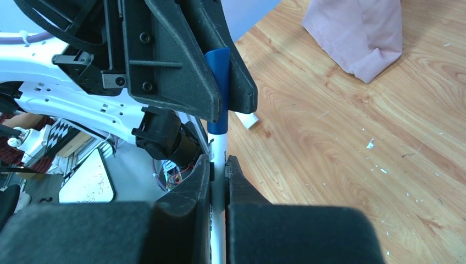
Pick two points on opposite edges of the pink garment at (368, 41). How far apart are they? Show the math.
Real span ≈ 16.0 cm
Opposite edges: (316, 41), (401, 41)
Apparent span = 401 − 316 = 85 px
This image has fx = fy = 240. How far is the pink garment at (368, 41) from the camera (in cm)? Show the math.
Depth = focal length × real span / apparent span = 240 × 16.0 / 85 = 45.2 cm
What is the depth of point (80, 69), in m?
0.254
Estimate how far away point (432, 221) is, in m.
0.263
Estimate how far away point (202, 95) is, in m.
0.108
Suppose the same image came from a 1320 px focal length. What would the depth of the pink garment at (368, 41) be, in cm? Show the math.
Depth = focal length × real span / apparent span = 1320 × 16.0 / 85 = 248.5 cm
